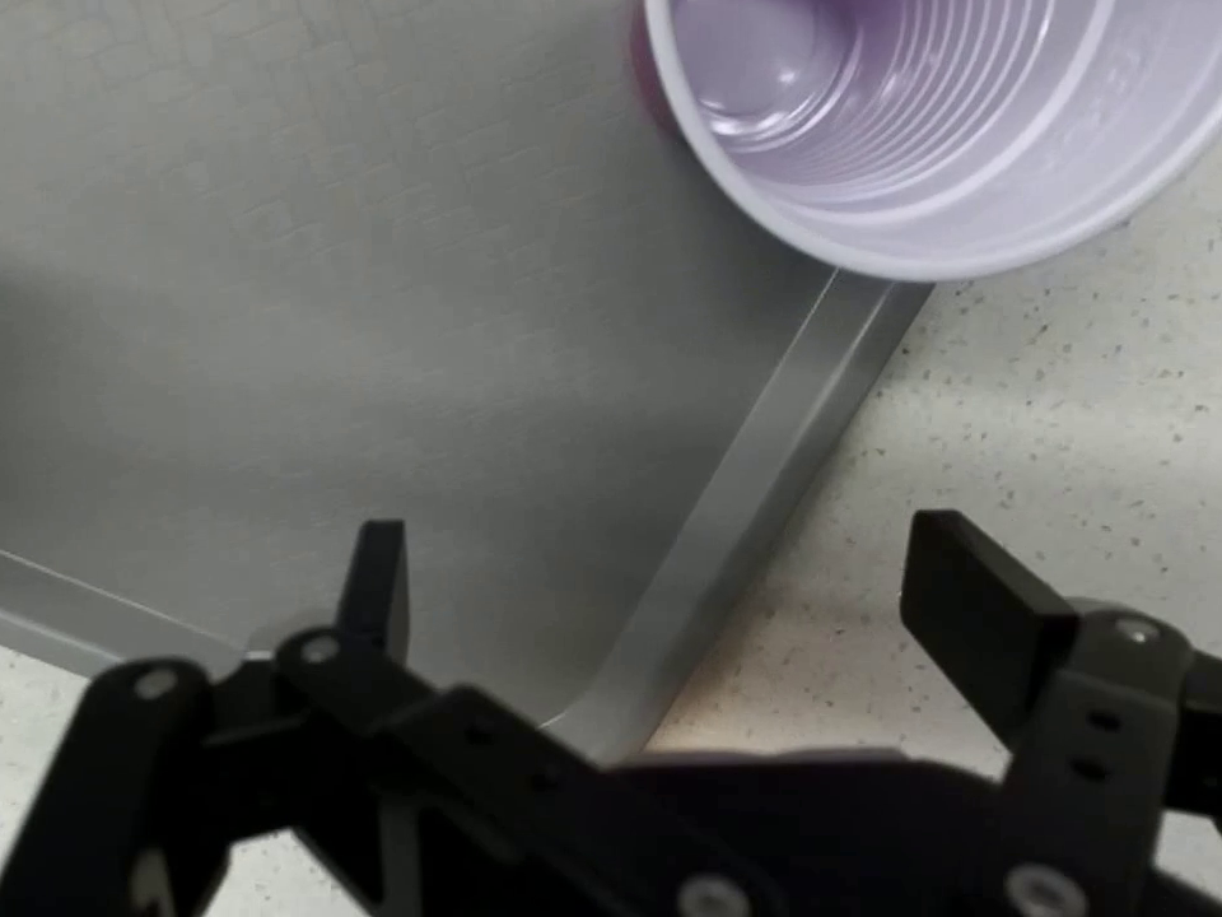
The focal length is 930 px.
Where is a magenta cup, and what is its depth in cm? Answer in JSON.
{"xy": [931, 127], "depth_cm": 19.6}
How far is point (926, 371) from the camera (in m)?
0.273
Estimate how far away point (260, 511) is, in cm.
28.3
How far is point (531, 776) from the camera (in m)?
0.084
